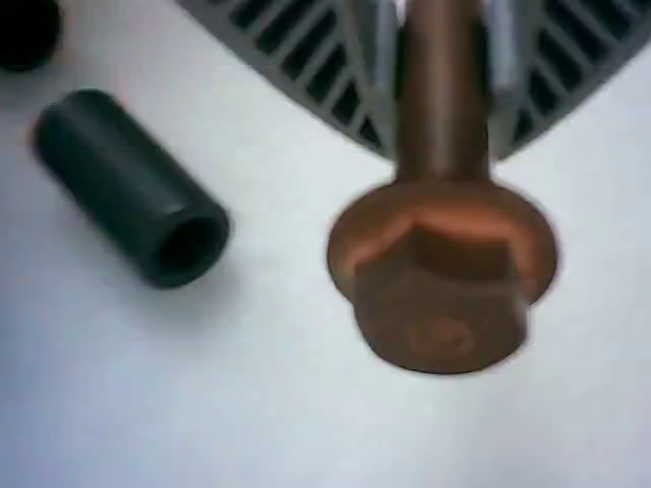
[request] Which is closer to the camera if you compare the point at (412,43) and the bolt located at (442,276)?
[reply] The bolt located at (442,276)
